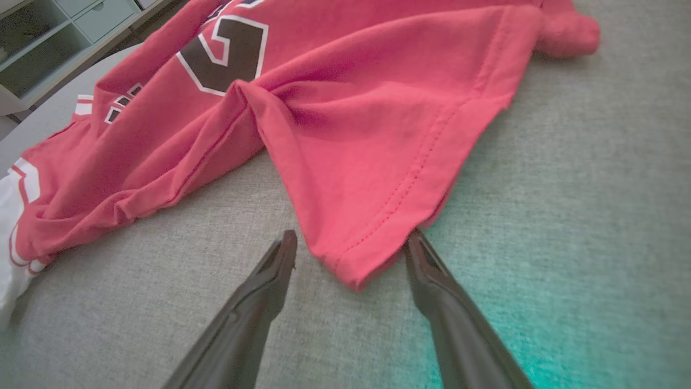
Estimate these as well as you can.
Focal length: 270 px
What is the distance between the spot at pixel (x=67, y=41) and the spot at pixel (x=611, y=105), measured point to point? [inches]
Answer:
93.5 inches.
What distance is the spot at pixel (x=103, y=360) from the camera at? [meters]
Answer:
0.117 meters.
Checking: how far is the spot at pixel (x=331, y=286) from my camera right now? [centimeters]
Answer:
10.1 centimeters.
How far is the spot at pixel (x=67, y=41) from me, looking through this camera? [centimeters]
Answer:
142.5 centimeters.
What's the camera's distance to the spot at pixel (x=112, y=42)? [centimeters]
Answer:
160.8 centimeters.
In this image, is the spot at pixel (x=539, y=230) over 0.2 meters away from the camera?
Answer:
No.
